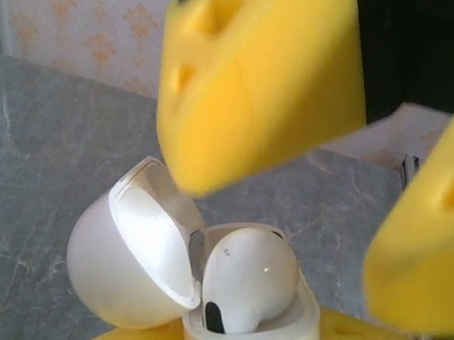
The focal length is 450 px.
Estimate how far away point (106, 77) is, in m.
0.778
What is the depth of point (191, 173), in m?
0.079
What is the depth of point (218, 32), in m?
0.092
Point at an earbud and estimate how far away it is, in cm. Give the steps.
Position in the image: (250, 279)
Edge pixels: (203, 279), (299, 279)
Span in pixels = 299 - 203 = 96 px
Physical span ≈ 1.5 cm
Depth = focal length × physical span / span in pixels = 450 × 1.5 / 96 = 7.0 cm
